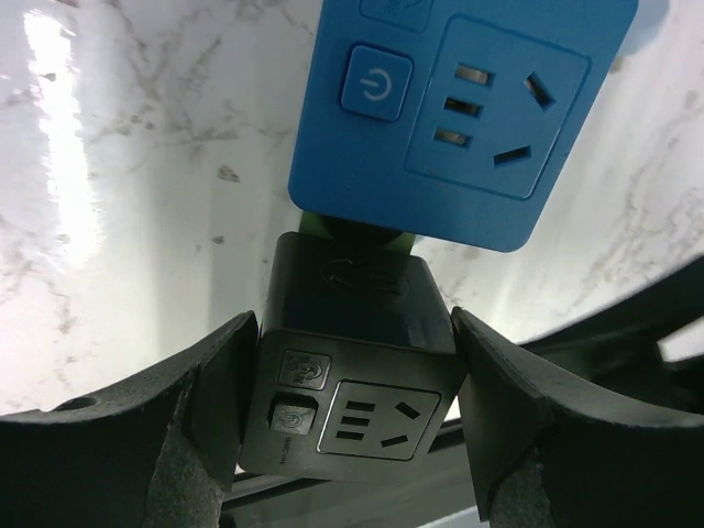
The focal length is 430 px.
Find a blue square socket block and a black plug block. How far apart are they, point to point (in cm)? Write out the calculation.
Blue square socket block: pixel (446, 107), depth ≈ 11.5 cm
Black plug block: pixel (360, 373), depth ≈ 11.7 cm
Gap across the image ≈ 7.5 cm
Depth gap = 11.7 - 11.5 = 0.2 cm
Straight-line distance = sqrt(gap across the image^2 + depth gap^2) = sqrt(7.5^2 + 0.2^2) = 7.5 cm
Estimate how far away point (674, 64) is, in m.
0.28
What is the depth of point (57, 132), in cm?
16.7
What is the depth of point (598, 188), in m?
0.31
